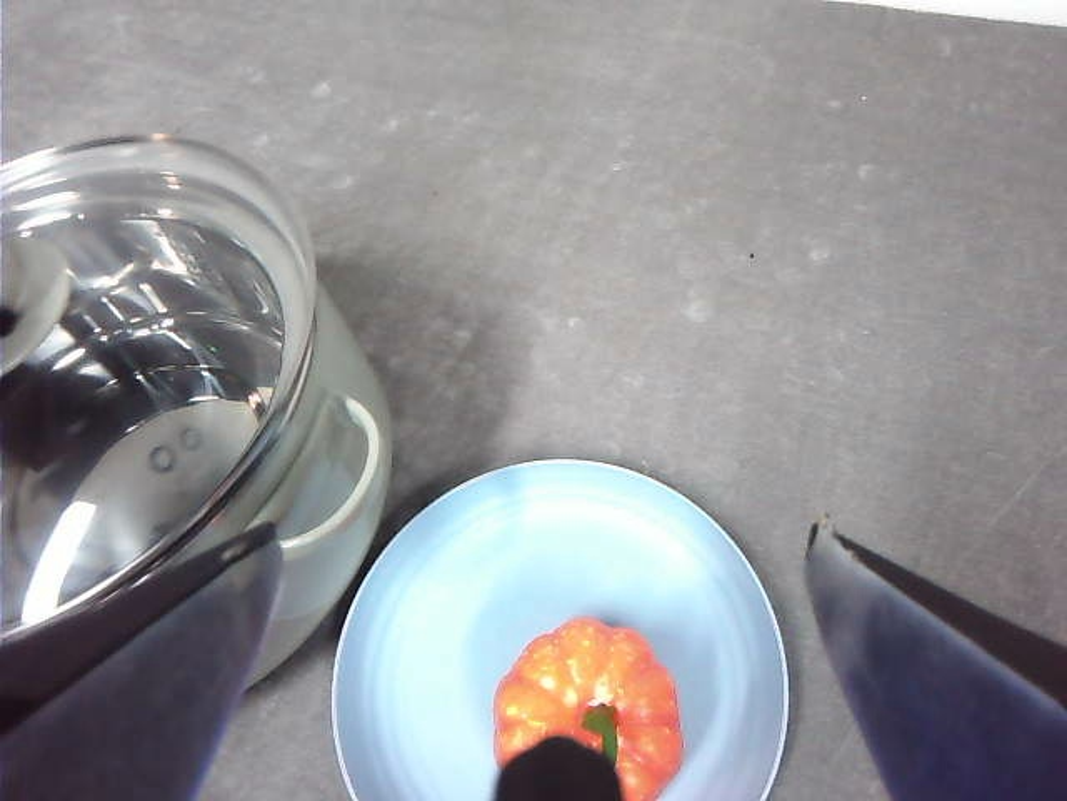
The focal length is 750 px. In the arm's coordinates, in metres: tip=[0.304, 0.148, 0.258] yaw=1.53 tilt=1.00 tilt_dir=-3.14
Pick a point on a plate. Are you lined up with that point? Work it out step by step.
Plate: pixel (449, 618)
Spot straight below the gripper: (573, 786)
Error right in the picture ≈ -0.060 m
Error up in the picture ≈ 0.073 m
Picture right, in the arm's axes = (cos(yaw), sin(yaw)) = (cos(1.53), sin(1.53)) = (0.041, 0.999)
Picture up, in the arm's axes = (-sin(yaw), cos(yaw)) = (-0.999, 0.041)
Move = error right × picture right + error up × picture up = -0.060 × (0.041, 0.999) + 0.073 × (-0.999, 0.041) = (-0.075, -0.057) m
Goal = tip + move = (0.304, 0.148) + (-0.075, -0.057) = (0.229, 0.091) m
Length of the move = √((-0.075)² + (-0.057)²) = 0.094 m
Lined up (within 0.02 m)? 0.094 ≥ 0.02, so no
